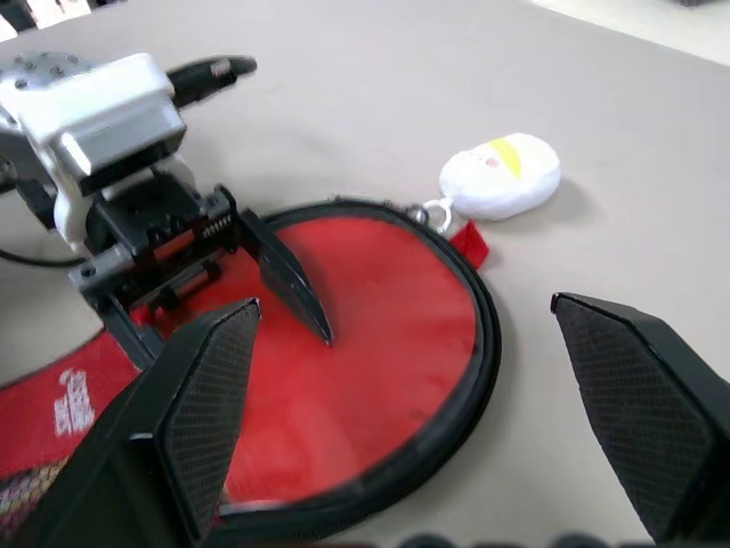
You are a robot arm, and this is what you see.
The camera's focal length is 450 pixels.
the charm at [500, 176] distance from lens = 25.7 cm
camera-to-point at [295, 336] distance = 21.4 cm
the point at [249, 249] depth from viewpoint = 22.0 cm
